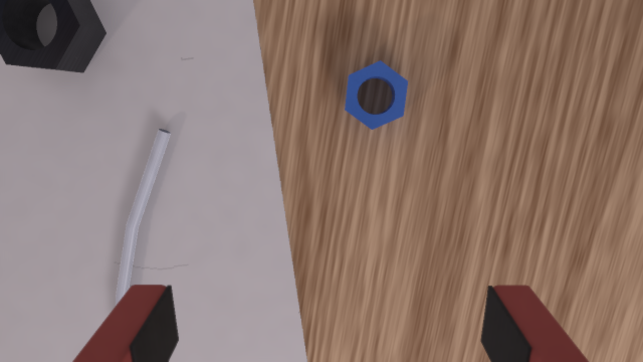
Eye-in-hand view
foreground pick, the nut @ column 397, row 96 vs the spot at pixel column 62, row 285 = nut @ column 397, row 96
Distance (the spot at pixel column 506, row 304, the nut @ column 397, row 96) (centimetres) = 10.7
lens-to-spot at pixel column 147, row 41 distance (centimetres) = 20.1
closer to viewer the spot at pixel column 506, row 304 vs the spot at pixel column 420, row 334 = spot at pixel column 506, row 304
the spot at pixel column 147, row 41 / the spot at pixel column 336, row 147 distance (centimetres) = 10.1
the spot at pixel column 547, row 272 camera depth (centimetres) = 20.9
